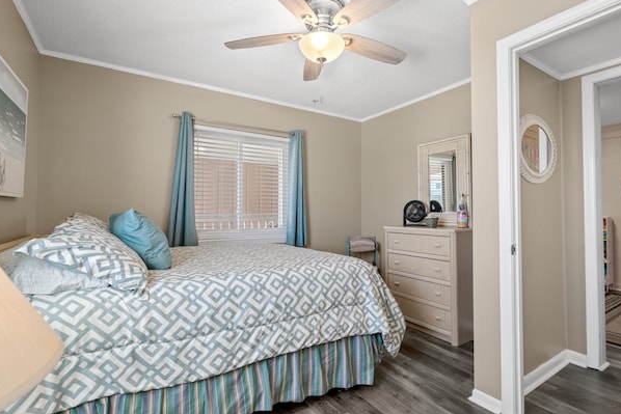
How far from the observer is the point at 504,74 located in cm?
182

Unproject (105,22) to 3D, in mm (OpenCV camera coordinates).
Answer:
(-1475, -1332, 2298)

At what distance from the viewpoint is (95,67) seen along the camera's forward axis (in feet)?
9.60

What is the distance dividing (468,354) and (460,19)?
8.48 feet

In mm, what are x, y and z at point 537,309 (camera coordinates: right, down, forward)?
(1598, 722, 2247)

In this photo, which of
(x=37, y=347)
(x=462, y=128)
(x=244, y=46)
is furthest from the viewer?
(x=462, y=128)

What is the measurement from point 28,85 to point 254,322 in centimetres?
245

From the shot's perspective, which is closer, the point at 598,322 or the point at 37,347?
the point at 37,347

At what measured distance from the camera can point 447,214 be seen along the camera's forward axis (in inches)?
137

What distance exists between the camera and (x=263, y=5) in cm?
207

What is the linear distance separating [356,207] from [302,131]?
1337 mm

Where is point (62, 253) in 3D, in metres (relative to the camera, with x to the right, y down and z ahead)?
(-1.05, 0.20, 1.36)

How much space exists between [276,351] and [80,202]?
234 cm

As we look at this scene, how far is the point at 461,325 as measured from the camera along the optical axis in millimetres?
2879

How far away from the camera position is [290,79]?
3.26m

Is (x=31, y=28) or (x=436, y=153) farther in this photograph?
(x=436, y=153)

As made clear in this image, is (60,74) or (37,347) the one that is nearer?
(37,347)

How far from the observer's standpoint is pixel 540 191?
231 cm

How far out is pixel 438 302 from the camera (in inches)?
119

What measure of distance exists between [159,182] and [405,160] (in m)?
2.84

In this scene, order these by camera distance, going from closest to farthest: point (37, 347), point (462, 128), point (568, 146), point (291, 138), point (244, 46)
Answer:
point (37, 347), point (244, 46), point (568, 146), point (462, 128), point (291, 138)

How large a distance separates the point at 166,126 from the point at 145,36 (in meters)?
0.94

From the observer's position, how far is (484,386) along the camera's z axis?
194 cm
